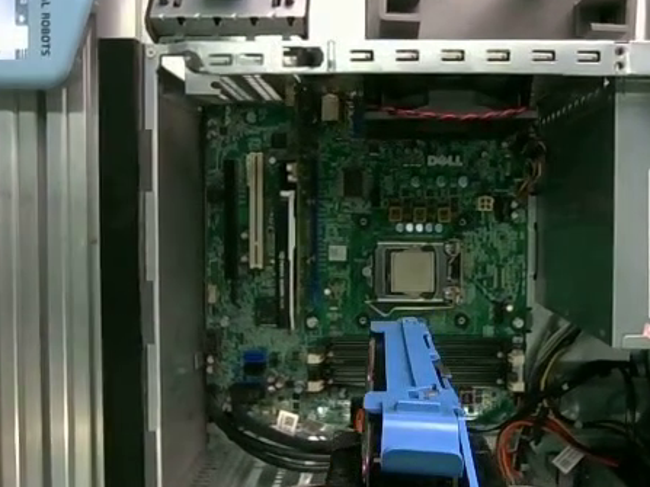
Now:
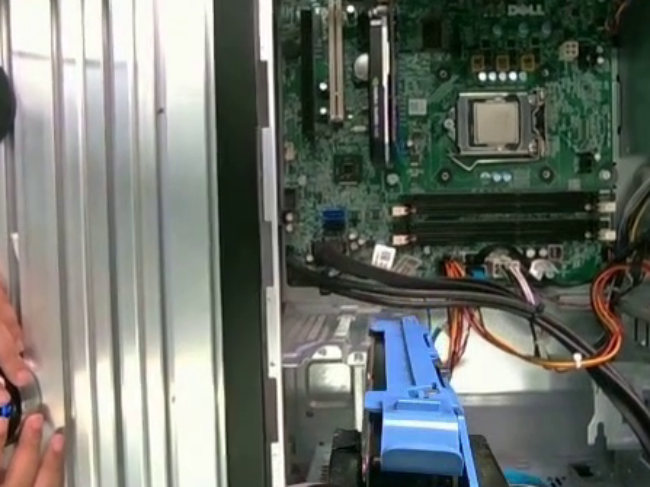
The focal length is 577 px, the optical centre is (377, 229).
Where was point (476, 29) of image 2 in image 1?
[396, 179]
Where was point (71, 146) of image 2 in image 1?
[5, 275]
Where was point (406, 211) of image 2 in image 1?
[322, 357]
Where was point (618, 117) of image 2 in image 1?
[534, 264]
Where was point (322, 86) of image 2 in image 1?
[243, 234]
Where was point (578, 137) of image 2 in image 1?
[493, 285]
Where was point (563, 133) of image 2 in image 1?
[479, 280]
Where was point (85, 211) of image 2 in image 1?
[18, 338]
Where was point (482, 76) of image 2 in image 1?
[399, 227]
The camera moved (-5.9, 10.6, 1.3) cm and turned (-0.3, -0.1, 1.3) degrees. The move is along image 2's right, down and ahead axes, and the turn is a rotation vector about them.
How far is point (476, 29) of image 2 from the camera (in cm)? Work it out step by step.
Match in image 1: (396, 179)
Lens distortion: small
Without the rotation = (396, 179) rotated by (0.3, 0.1, -1.3) degrees = (396, 176)
Parallax in y = 176 - 29 = 147 px
Pixels from centre = 176 - 229 = -53 px
Depth = (focal length × move down - pixels from centre × move ahead) / parallax = (577 × 10.6 - (-53) × 1.3) / 147 = (6116.2 - (-68.9)) / 147 = 6185.1 / 147 = 42.1 cm
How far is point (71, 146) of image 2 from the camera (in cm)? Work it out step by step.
Match in image 1: (5, 275)
Lens distortion: small
Without the rotation = (5, 275) rotated by (0.3, 0.1, -1.3) degrees = (8, 280)
Parallax in y = 280 - 146 = 134 px
Pixels from centre = 280 - 229 = 51 px
Depth = (focal length × move down - pixels from centre × move ahead) / parallax = (577 × 10.6 - 51 × 1.3) / 134 = (6116.2 - 66.3) / 134 = 6049.9 / 134 = 45.1 cm
